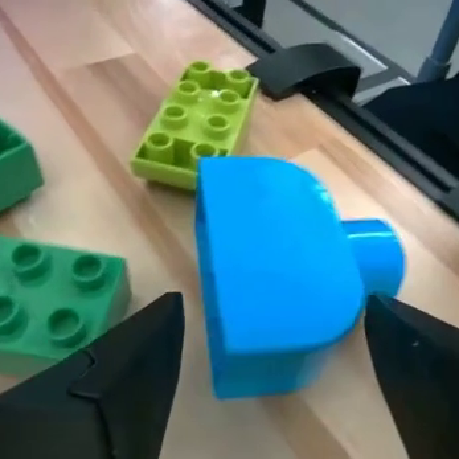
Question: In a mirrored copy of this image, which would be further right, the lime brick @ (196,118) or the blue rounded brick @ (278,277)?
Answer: the lime brick

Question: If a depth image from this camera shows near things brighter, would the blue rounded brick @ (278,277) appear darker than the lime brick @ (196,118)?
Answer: no

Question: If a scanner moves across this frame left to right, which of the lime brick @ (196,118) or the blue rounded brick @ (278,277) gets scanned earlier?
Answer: the lime brick

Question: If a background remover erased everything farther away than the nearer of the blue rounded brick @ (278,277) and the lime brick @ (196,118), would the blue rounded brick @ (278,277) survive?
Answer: yes

